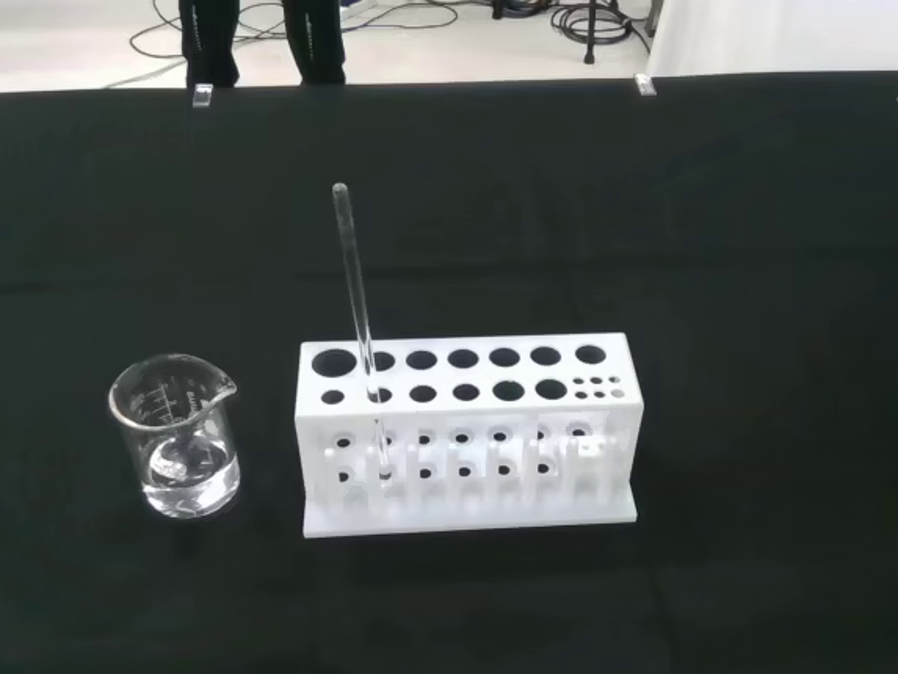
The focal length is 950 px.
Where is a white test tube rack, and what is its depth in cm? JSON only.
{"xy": [513, 431], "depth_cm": 64.3}
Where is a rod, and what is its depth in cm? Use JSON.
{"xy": [342, 196], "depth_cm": 51.5}
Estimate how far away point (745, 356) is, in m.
0.80
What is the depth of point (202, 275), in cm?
84.5
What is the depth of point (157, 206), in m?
0.91
